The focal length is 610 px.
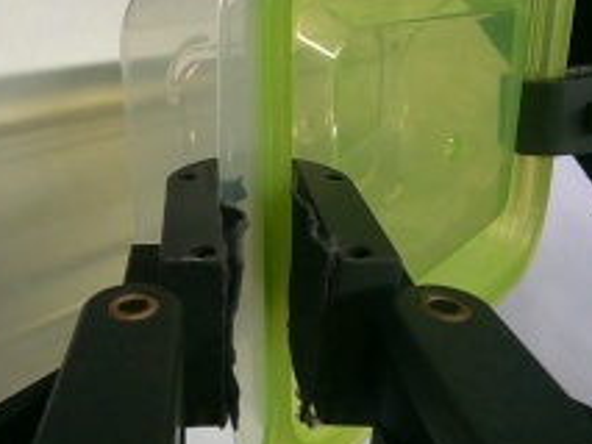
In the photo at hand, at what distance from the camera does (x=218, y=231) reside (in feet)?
0.273

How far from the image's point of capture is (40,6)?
0.210 metres

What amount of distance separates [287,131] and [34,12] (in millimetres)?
157

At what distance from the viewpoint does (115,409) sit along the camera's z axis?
0.055m

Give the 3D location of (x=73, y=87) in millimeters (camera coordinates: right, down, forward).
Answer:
(-80, -48, 205)

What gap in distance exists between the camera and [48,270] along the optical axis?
18.5 cm

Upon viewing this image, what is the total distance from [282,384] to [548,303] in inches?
12.37

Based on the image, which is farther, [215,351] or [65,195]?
[65,195]

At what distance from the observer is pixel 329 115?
6.85 inches

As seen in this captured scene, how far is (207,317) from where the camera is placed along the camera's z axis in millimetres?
78

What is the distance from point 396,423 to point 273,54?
54 millimetres

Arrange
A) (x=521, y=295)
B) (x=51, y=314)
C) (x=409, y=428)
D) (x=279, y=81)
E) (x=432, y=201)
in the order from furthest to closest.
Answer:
(x=521, y=295) > (x=432, y=201) > (x=51, y=314) > (x=279, y=81) > (x=409, y=428)

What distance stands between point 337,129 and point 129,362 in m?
0.126

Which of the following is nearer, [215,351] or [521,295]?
[215,351]

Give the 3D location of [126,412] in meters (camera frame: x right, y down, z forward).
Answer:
(-0.016, 0.018, 0.055)

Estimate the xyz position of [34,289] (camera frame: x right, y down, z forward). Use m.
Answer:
(-0.081, 0.021, 0.179)

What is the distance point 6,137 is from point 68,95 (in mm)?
26

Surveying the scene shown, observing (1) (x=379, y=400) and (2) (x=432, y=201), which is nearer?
(1) (x=379, y=400)

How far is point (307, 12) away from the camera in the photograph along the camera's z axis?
16.3 cm

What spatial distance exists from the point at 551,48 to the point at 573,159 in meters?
0.325

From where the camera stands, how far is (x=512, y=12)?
19.7 centimetres

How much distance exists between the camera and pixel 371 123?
0.183m

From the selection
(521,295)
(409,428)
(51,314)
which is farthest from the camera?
(521,295)
